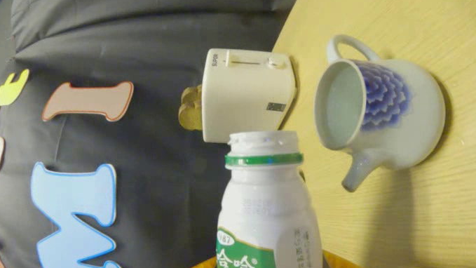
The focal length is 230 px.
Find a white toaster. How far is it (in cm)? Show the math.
Position in the image: (245, 94)
Opposite edges: (201, 95), (294, 99)
Span in the image = √((294 - 201)² + (99 - 95)²) = 93 px
Physical span ≈ 16.4 cm
Distance from the camera = focal length × physical span / span in the image = 230 × 16.4 / 93 = 40.6 cm
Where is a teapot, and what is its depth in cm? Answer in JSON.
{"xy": [383, 111], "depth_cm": 11.9}
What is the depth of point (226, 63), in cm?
36.1
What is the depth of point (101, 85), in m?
0.516
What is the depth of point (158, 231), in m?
0.450
